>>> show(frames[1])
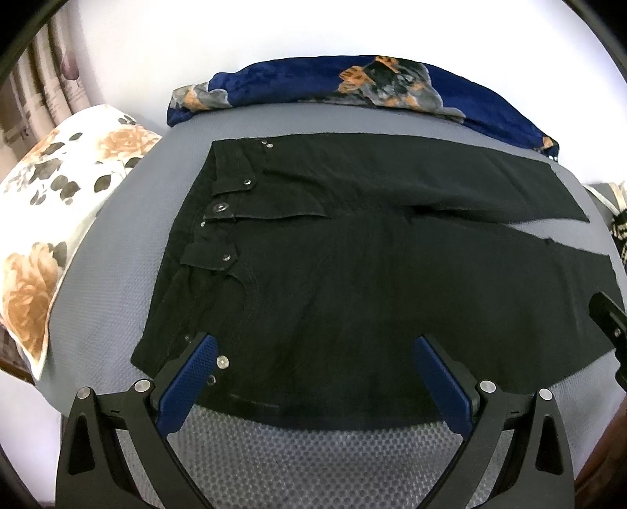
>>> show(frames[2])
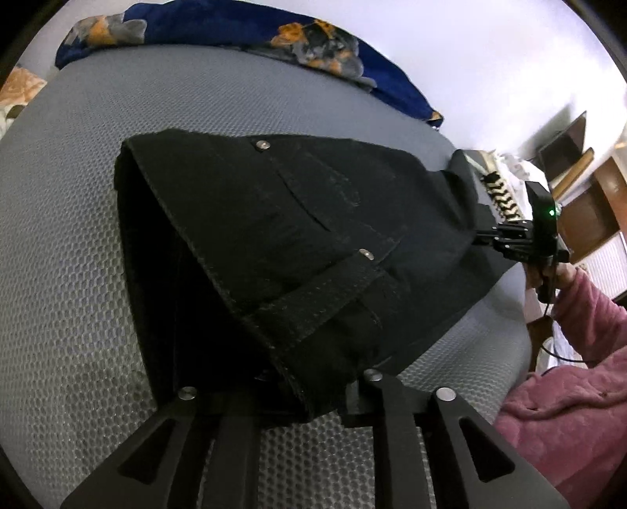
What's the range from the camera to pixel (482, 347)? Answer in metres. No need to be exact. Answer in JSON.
{"estimate_m": 0.23}
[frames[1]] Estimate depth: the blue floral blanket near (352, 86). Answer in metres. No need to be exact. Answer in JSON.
{"estimate_m": 0.39}
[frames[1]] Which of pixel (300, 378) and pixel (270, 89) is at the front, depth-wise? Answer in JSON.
{"estimate": "pixel (300, 378)"}
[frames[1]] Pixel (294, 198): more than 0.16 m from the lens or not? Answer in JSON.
{"estimate": true}
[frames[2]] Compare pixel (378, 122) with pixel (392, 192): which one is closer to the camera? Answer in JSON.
{"estimate": "pixel (392, 192)"}
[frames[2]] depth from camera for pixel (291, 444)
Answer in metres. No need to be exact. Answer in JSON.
{"estimate_m": 0.11}
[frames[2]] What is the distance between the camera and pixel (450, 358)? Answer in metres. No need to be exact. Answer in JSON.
{"estimate_m": 0.20}
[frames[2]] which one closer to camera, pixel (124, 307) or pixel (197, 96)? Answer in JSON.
{"estimate": "pixel (124, 307)"}
